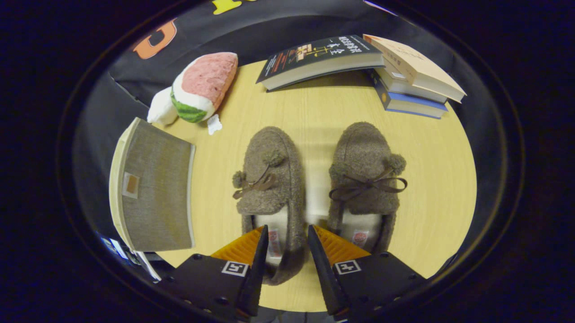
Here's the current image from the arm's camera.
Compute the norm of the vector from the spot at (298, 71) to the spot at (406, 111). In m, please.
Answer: About 0.23 m apart.
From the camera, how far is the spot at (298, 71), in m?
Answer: It's roughly 0.21 m from the lens.
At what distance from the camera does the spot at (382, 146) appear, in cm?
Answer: 13 cm, roughly.
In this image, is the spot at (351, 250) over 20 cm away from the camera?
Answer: No.
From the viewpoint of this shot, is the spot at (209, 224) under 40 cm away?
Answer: Yes.
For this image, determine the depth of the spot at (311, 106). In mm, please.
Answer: 255 mm from the camera.
